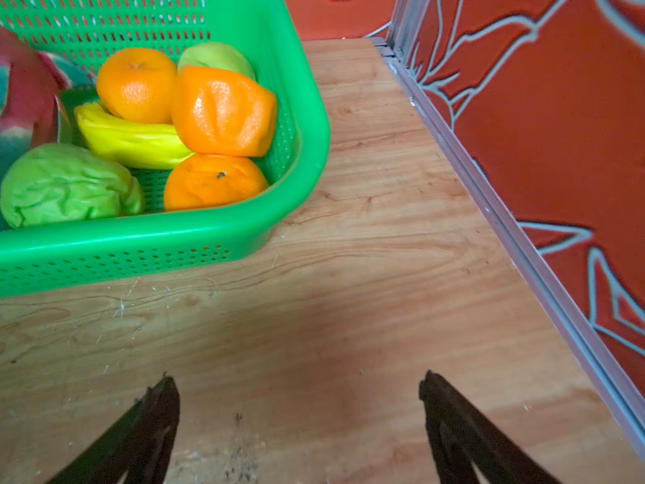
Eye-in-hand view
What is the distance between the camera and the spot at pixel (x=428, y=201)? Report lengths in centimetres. ~27.0 cm
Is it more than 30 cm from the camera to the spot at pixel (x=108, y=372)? no
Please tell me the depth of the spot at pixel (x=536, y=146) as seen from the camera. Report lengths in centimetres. ~27.4 cm
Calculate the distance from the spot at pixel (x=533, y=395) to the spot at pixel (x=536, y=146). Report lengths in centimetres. ~20.8 cm
